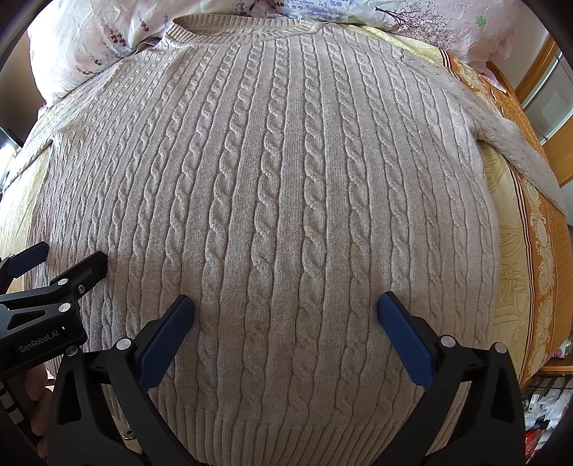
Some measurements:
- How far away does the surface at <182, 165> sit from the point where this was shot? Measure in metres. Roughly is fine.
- 0.13 metres.
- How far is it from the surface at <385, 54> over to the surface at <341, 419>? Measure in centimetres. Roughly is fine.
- 34 centimetres.
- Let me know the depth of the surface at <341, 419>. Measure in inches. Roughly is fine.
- 3 inches.
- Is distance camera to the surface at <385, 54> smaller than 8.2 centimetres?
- No.
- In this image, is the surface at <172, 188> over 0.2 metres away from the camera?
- No.
